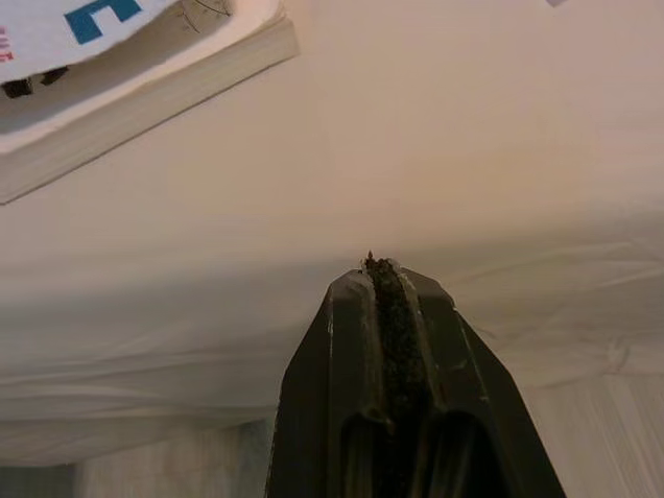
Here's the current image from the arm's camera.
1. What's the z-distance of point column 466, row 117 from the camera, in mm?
about 127 millimetres
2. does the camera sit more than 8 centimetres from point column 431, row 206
yes
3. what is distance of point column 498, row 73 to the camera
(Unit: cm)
about 13.4 centimetres
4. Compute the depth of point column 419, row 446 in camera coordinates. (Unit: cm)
about 6.1 centimetres
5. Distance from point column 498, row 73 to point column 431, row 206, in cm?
about 5.3 centimetres
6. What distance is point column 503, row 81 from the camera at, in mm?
about 132 millimetres
